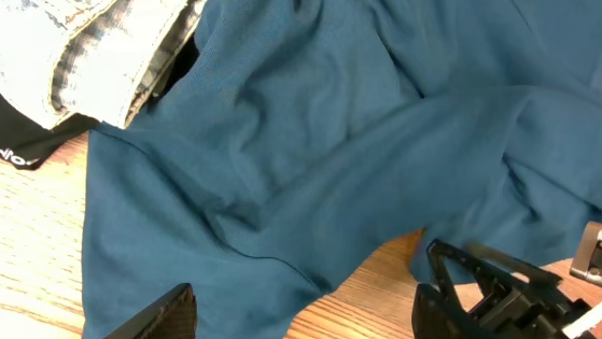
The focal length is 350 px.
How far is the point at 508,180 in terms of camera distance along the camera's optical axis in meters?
0.333

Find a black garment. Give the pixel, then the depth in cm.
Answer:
[7,128], 23.1 cm

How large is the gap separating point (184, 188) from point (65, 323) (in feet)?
0.498

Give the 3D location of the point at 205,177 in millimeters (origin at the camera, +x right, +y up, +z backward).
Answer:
(-78, -6, -287)

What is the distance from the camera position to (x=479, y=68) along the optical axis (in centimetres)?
31.2

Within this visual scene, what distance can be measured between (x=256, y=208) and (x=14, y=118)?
17.7 cm

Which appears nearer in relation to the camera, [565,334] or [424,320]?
[424,320]

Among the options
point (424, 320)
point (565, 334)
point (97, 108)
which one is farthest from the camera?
point (565, 334)

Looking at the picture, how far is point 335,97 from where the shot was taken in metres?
0.294

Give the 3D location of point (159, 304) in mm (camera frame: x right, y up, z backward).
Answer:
(-32, -31, -79)

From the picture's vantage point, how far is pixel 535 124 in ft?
1.017

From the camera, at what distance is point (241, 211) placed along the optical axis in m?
0.297

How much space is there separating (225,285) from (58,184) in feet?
0.504

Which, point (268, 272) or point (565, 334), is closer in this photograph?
point (565, 334)

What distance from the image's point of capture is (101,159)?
260mm

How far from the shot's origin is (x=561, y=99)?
308 millimetres

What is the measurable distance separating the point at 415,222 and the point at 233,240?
164mm

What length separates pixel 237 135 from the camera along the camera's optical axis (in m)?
0.284
